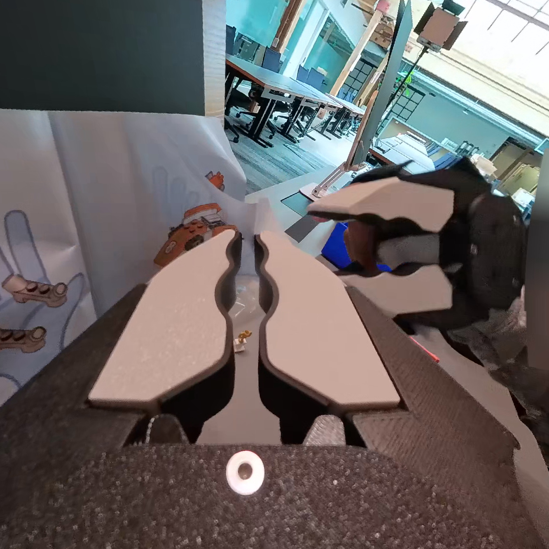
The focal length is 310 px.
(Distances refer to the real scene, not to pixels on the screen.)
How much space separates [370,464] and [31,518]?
50mm

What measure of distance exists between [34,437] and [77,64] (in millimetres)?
123

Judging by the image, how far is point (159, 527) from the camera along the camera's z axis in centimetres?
4.4

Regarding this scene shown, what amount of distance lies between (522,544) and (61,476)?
0.071 meters

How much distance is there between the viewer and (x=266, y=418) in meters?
0.373

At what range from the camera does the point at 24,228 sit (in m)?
0.092

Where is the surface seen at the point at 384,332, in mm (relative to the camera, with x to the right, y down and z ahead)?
(27, 14, 83)

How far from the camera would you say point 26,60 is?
90 mm

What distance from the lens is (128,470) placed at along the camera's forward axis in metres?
0.049

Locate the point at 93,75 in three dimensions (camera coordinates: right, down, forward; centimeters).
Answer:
(-7.2, -7.9, 11.4)

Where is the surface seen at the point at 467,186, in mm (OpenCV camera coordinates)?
(117, -55, 199)

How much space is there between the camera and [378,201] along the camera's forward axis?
17.5cm

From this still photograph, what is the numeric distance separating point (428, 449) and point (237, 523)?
3.6cm

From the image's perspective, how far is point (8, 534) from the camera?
0.042 meters

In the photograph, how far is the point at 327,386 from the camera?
6.9cm

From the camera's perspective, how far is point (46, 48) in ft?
0.311

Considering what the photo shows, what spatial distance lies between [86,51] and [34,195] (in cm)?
6.2
